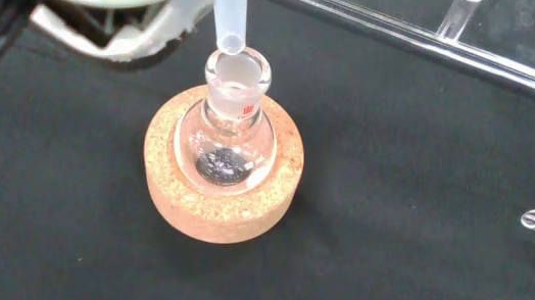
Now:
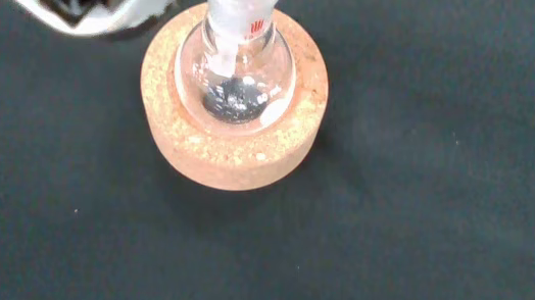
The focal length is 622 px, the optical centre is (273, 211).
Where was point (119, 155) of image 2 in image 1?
[120, 211]
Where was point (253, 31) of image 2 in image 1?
[245, 113]
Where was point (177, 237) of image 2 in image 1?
[169, 284]
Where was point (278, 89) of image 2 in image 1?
[262, 158]
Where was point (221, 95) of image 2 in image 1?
[212, 161]
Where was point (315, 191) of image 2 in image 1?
[292, 245]
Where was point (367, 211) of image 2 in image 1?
[336, 264]
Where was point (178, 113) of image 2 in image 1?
[175, 175]
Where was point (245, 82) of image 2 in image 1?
[233, 151]
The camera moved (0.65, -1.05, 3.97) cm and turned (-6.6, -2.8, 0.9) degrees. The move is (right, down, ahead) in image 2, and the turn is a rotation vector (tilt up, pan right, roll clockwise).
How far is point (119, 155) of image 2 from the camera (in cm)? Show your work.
In image 1: (120, 211)
Lens distortion: small
Without the rotation = (120, 211) rotated by (6.6, 2.8, -0.9) degrees = (150, 142)
Disparity in x = 150 - 119 = 31 px
Pixels from centre = 150 - 273 = -123 px
Depth = (focal length * move right - pixels from centre * move ahead) / disparity = (622 * 0.65 - (-123) * 3.97) / 31 = (404.3 - (-488.31)) / 31 = 892.61 / 31 = 28.8 cm
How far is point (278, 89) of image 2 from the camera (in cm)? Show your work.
In image 1: (262, 158)
Lens distortion: small
Without the rotation = (262, 158) rotated by (6.6, 2.8, -0.9) degrees = (291, 85)
Disparity in x = 291 - 278 = 13 px
Pixels from centre = 291 - 273 = 18 px
Depth = (focal length * move right - pixels from centre * move ahead) / disparity = (622 * 0.65 - 18 * 3.97) / 13 = (404.3 - 71.46) / 13 = 332.84 / 13 = 25.6 cm
